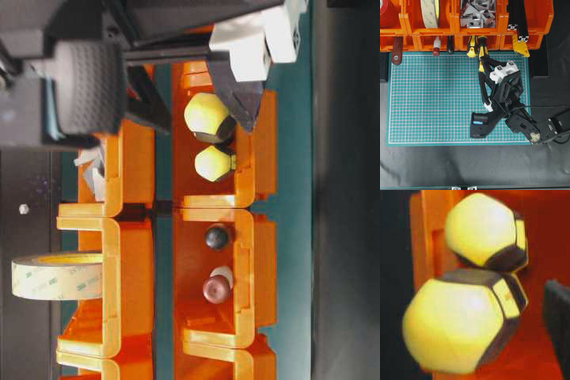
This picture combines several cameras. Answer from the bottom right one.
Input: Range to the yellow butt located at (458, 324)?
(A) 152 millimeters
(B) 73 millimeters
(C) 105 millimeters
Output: (A)
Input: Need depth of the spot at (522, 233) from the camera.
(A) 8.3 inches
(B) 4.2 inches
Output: (A)
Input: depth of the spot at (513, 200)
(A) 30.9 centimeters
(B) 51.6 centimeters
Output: (A)
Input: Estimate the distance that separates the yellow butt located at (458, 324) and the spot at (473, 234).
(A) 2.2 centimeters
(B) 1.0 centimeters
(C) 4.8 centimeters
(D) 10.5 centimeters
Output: (C)
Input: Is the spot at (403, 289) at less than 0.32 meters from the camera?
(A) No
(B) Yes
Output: (A)
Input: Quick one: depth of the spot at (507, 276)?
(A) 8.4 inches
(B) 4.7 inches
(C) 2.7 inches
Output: (A)
